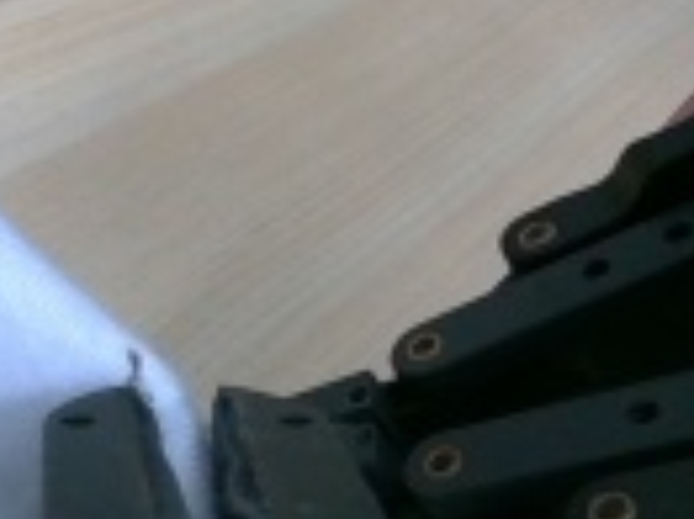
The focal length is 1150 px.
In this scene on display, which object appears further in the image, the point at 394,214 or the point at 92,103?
the point at 394,214

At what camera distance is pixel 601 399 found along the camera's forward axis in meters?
0.143

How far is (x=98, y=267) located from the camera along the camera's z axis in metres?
0.204

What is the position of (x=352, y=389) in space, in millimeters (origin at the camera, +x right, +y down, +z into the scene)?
(0, 18, 165)

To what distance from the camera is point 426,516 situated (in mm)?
147

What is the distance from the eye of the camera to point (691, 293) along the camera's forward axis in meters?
0.157

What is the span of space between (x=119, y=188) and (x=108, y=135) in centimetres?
1.2

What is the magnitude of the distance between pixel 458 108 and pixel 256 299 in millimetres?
97

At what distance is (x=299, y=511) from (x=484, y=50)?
0.819 feet

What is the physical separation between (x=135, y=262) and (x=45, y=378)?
113 mm

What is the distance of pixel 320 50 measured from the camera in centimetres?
27.8

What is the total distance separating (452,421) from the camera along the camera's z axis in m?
0.164

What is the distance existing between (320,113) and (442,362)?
118 millimetres

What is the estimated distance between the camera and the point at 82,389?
99 millimetres

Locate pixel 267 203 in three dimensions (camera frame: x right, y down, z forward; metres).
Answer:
(-0.017, -0.011, 0.240)

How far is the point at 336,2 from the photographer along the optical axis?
29.3 centimetres

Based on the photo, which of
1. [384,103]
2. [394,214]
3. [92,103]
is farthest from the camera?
[384,103]

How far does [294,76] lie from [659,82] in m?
0.141

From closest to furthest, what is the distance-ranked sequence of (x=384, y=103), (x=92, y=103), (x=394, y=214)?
(x=92, y=103) → (x=394, y=214) → (x=384, y=103)

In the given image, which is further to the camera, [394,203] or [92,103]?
[394,203]

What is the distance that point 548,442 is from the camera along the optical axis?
0.141 meters

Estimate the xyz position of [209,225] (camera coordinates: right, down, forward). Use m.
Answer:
(-0.027, -0.007, 0.227)
